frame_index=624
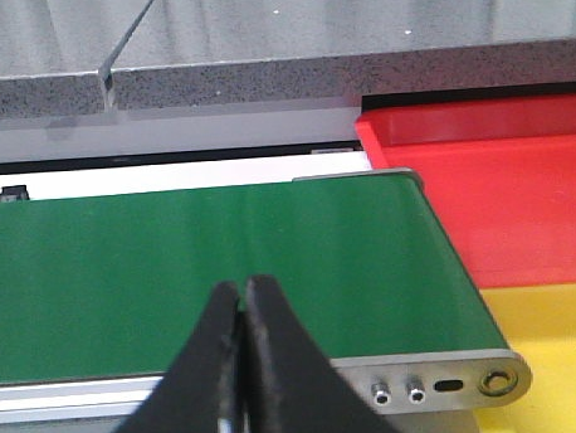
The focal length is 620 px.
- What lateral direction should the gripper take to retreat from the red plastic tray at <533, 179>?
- Left
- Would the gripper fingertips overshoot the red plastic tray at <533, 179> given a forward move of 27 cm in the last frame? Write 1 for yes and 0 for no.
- 0
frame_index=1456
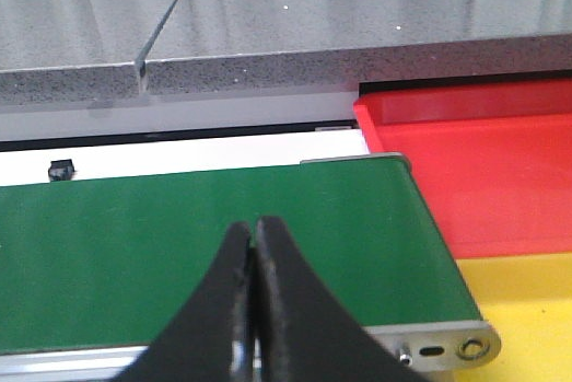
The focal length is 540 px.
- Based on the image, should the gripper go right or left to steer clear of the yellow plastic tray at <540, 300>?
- Left
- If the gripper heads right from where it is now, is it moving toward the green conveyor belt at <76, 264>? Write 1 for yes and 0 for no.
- 0
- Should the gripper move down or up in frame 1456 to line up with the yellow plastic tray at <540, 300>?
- Down
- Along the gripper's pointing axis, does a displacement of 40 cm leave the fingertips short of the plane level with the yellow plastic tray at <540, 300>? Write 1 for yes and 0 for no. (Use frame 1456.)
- 0
